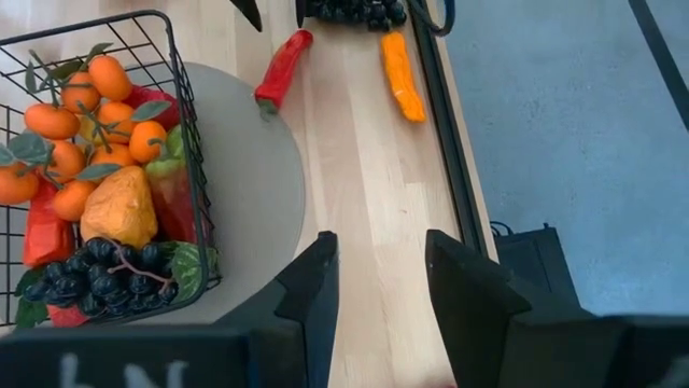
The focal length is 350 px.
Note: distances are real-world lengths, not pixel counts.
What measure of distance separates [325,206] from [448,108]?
19.2cm

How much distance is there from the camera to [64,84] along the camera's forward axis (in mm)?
350

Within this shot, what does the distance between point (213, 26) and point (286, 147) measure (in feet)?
0.691

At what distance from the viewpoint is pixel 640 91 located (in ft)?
4.340

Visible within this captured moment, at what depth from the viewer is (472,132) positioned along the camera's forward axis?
4.216 feet

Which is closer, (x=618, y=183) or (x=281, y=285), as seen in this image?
(x=281, y=285)

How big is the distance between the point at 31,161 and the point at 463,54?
1.413m

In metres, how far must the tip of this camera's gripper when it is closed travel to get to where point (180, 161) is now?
0.294

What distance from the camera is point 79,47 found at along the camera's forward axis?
47.0 cm

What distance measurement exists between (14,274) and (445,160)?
20.19 inches

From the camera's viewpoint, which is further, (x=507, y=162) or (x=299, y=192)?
(x=507, y=162)

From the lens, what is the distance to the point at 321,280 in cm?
7.4

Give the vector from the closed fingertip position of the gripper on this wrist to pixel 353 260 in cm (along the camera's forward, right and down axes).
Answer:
(28.5, 0.0, 5.7)

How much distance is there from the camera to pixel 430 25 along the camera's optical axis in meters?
0.454

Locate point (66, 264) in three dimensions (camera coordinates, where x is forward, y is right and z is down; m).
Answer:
(0.279, -0.226, 0.058)

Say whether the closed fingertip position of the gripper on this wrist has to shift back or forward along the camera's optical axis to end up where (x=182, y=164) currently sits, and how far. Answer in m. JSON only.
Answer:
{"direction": "forward", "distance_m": 0.232}

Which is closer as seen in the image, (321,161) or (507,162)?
(321,161)

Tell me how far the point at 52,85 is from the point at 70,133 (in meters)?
0.049

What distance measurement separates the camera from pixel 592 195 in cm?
122.5

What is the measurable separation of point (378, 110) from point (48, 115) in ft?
1.171

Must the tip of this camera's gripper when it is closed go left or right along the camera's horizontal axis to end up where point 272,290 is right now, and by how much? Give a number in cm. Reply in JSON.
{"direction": "left", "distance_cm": 2.5}

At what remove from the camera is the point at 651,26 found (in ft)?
4.560

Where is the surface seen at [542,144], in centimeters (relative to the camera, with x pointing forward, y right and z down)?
(127.0, 72.8, -17.8)

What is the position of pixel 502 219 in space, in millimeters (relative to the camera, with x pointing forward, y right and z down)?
(1201, 548, 90)

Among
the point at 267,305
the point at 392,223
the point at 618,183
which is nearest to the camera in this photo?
the point at 267,305

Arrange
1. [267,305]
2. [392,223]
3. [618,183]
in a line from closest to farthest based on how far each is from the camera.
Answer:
1. [267,305]
2. [392,223]
3. [618,183]

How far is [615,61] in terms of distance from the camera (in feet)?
4.448
